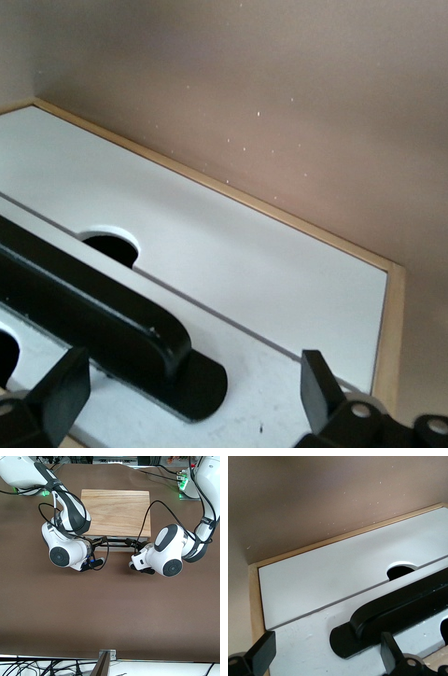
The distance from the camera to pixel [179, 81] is 254 mm.
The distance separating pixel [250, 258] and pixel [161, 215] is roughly 66 mm.
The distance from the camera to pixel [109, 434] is 139 mm.
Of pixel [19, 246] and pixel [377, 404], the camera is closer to pixel [377, 404].
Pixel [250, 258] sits 229 mm from the camera.
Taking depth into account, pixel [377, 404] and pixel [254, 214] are 166 mm apart.
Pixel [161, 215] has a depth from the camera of 244 mm.
